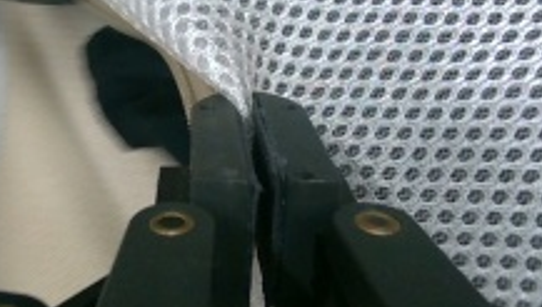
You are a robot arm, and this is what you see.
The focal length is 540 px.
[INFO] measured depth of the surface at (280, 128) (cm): 9.5
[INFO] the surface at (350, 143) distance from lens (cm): 15.6
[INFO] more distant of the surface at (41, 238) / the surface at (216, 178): surface at (41, 238)
